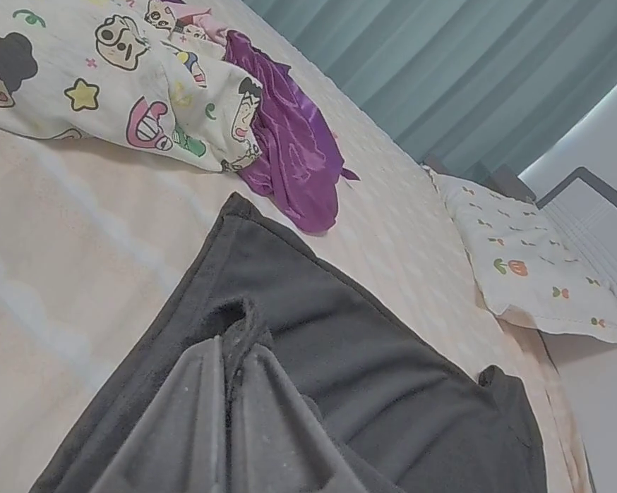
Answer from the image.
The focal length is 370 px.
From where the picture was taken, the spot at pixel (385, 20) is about 132.1 centimeters away.
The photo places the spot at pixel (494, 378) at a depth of 47.3 centimeters.
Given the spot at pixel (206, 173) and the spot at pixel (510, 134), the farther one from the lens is the spot at pixel (510, 134).
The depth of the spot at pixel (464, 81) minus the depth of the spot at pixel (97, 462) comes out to 128.8 centimeters.
